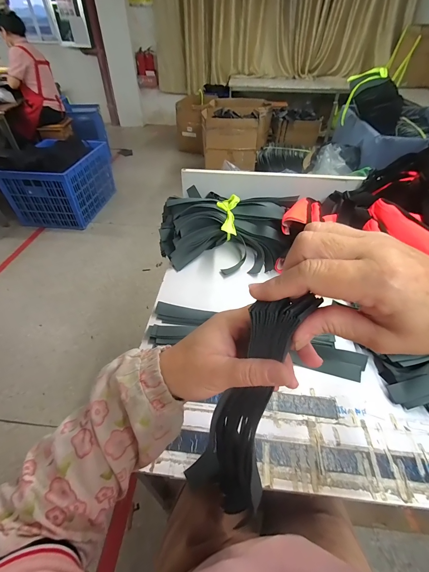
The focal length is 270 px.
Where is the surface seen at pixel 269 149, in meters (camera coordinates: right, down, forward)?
(0.542, -1.340, 2.611)

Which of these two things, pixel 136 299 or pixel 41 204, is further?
pixel 41 204

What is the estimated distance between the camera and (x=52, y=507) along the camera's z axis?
0.737ft

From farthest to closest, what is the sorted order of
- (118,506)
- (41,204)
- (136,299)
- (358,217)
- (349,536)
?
(41,204) → (136,299) → (118,506) → (358,217) → (349,536)

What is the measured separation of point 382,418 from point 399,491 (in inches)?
4.80

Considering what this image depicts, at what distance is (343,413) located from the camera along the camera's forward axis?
548 millimetres

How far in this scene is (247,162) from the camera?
94.30 inches

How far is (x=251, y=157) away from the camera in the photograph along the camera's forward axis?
2.363 m

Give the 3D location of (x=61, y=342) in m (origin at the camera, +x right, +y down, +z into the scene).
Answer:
(-0.867, 0.323, 1.508)

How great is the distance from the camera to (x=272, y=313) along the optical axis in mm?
177

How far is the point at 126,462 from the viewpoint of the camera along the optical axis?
0.803 ft

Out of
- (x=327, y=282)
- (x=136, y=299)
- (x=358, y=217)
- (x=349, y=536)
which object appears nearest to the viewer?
(x=327, y=282)

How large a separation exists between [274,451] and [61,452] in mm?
398

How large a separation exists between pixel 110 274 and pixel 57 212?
78.4cm

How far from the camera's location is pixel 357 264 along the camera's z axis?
150 millimetres

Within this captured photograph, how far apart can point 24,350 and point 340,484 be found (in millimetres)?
1621

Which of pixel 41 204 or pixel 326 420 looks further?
pixel 41 204

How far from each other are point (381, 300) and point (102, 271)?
6.444 feet

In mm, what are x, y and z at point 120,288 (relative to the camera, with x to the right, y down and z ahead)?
(-635, 14, 1792)

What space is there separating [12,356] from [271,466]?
5.071 feet

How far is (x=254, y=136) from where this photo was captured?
7.275 ft

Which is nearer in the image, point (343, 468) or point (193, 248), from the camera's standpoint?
point (343, 468)

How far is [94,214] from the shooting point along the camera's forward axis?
236.3cm
